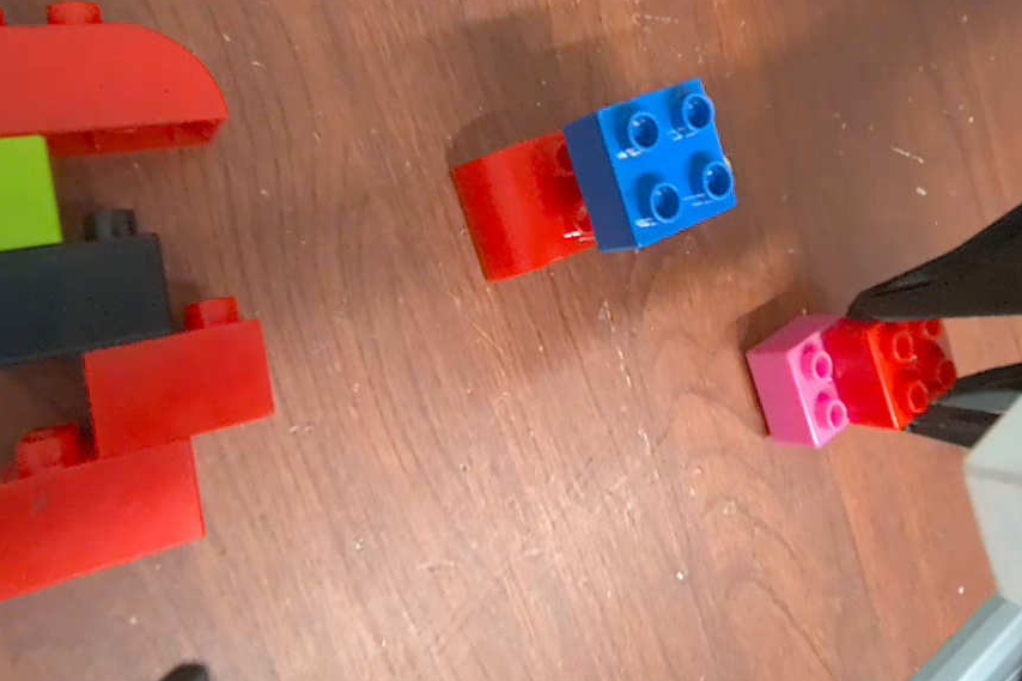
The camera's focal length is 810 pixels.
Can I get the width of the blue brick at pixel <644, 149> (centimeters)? Approx. 3.6 centimeters.
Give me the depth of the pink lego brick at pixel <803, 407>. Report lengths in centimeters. Approx. 26.1 centimeters.
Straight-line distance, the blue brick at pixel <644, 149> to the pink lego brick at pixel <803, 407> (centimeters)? Approx. 11.9 centimeters.
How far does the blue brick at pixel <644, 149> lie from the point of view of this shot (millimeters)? Approx. 184 millimeters.
